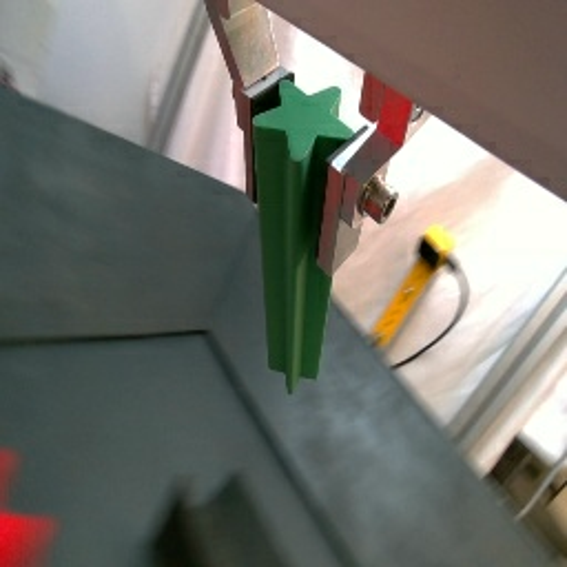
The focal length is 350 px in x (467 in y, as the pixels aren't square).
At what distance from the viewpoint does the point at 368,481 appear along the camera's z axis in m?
0.484

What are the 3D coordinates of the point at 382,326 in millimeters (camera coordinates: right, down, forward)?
(190, 55, 625)

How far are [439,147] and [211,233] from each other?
42.3cm

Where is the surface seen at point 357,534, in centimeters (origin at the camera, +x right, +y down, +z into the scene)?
(10.7, 24.7, 45.6)

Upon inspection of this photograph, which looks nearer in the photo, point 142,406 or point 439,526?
point 142,406

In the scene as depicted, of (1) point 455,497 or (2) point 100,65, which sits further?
(2) point 100,65

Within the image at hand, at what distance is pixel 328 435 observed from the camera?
513mm

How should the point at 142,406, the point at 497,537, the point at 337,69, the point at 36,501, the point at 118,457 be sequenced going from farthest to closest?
the point at 337,69 > the point at 497,537 > the point at 142,406 > the point at 118,457 > the point at 36,501

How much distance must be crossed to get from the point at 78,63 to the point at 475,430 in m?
1.028

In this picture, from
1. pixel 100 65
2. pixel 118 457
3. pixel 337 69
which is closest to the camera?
pixel 118 457

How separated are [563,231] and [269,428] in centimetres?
50.6

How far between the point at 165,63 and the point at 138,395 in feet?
2.657

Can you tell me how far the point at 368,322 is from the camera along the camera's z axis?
677 millimetres

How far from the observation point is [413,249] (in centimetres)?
63.6

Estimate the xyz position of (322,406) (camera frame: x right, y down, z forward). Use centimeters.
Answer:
(7.0, 13.9, 53.2)

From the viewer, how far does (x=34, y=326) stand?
1.260ft

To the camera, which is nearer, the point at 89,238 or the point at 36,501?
the point at 36,501

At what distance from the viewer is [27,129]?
0.384 metres

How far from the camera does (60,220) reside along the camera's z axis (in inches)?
16.12

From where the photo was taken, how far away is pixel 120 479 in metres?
0.348

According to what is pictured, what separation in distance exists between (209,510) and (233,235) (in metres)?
0.381

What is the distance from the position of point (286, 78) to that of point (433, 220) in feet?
1.838

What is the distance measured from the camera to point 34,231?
386mm
